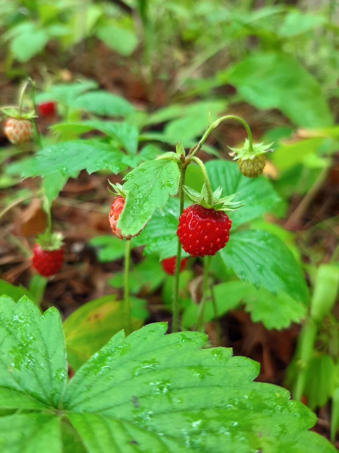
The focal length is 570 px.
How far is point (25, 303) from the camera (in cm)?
12.8
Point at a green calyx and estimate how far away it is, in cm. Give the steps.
Pixel: (214, 200)
Edges: (185, 192), (242, 205)
Size in the image = √((242 − 185)² + (205 − 192)²) = 58 px
Real size ≈ 1.4 cm
Distance = focal length × real size ÷ size in the image = 570 × 1.4 ÷ 58 = 13.8 cm
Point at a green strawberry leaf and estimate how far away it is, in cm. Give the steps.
Pixel: (70, 160)
Edges: (6, 168), (122, 154)
Size in the image = √((122 − 6)² + (168 − 154)²) = 117 px
Real size ≈ 2.9 cm
Distance = focal length × real size ÷ size in the image = 570 × 2.9 ÷ 117 = 14.1 cm
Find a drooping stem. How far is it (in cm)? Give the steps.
Pixel: (178, 260)
Edges: (174, 330), (182, 166)
Size in the image = √((182 − 174)² + (330 − 166)²) = 164 px
Real size ≈ 4.3 cm
Distance = focal length × real size ÷ size in the image = 570 × 4.3 ÷ 164 = 14.9 cm
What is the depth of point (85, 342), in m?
0.161
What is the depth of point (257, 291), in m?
0.182
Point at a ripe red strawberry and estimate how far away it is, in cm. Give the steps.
Pixel: (203, 230)
Edges: (176, 230), (229, 230)
Size in the image = 229 − 176 = 53 px
Real size ≈ 1.2 cm
Distance = focal length × real size ÷ size in the image = 570 × 1.2 ÷ 53 = 12.9 cm
